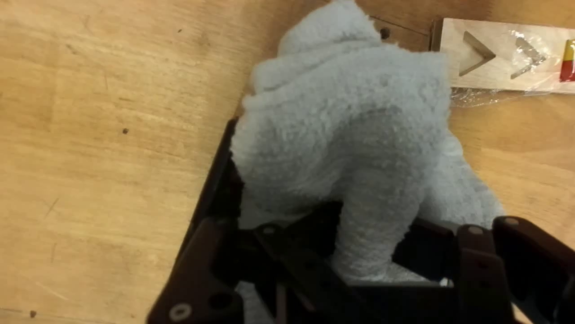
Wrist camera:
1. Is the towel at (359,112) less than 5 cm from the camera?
no
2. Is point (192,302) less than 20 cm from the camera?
yes
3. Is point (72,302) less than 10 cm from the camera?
no
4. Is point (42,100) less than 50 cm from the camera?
yes
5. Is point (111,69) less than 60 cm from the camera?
yes
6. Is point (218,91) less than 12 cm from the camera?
no
